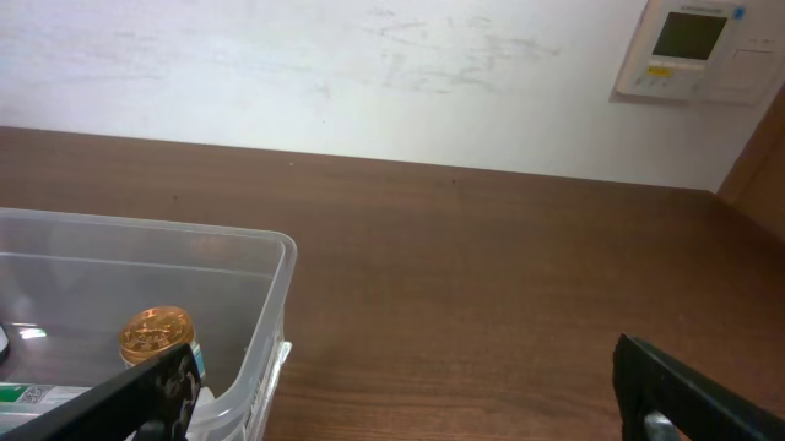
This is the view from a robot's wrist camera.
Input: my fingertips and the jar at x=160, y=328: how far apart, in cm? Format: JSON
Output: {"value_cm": 20.1}
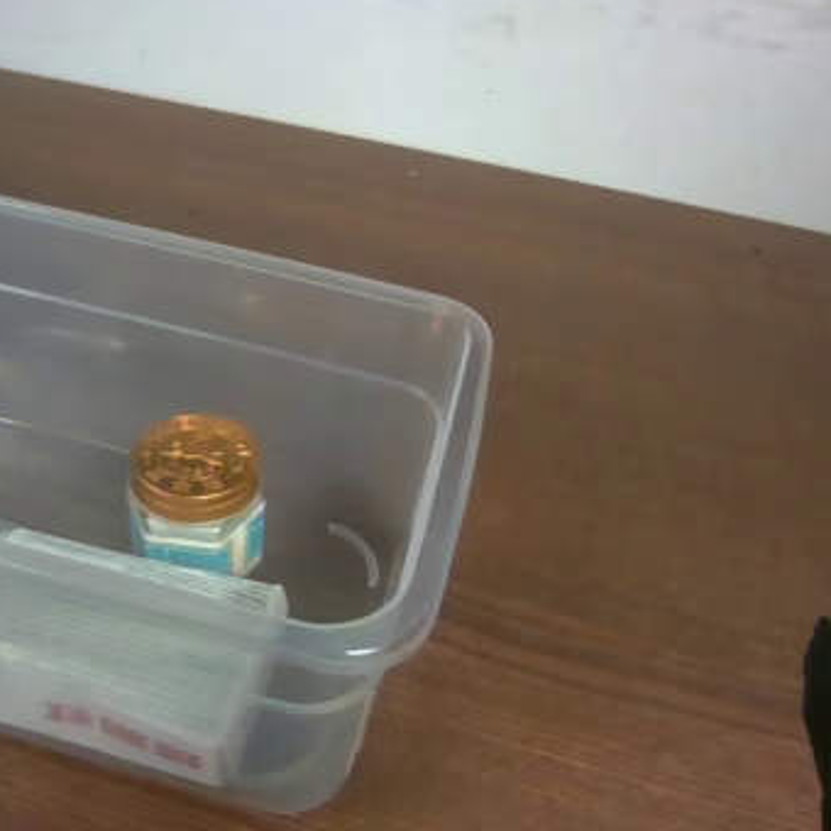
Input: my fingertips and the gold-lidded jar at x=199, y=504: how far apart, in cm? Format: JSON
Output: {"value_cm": 14.6}
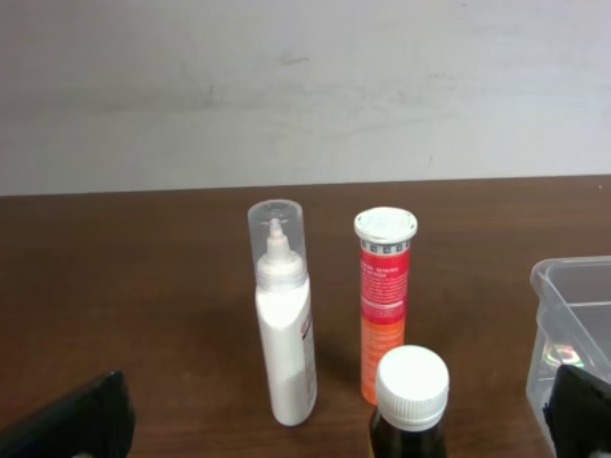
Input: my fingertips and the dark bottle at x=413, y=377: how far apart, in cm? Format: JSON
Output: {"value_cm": 8.8}
